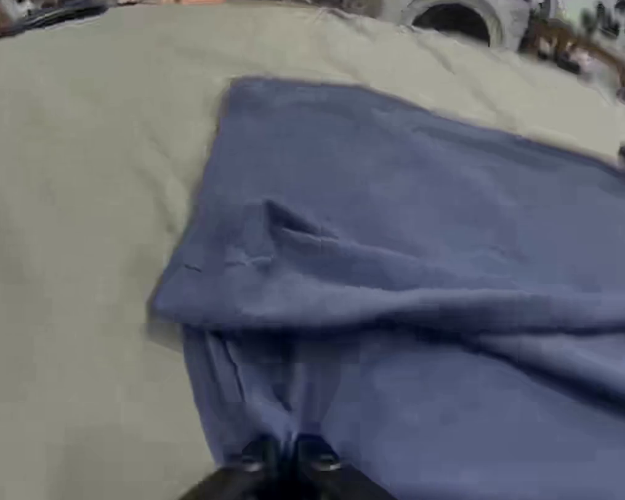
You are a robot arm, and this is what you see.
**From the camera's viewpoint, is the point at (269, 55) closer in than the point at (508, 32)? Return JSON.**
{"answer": true}

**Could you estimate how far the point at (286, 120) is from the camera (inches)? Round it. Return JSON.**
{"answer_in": 10}

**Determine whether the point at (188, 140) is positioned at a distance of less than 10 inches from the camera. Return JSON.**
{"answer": true}

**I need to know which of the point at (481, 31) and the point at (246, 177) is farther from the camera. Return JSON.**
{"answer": "point at (481, 31)"}

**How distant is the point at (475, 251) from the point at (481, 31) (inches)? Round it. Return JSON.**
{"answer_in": 58}

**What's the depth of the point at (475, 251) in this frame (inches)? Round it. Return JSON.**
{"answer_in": 8}

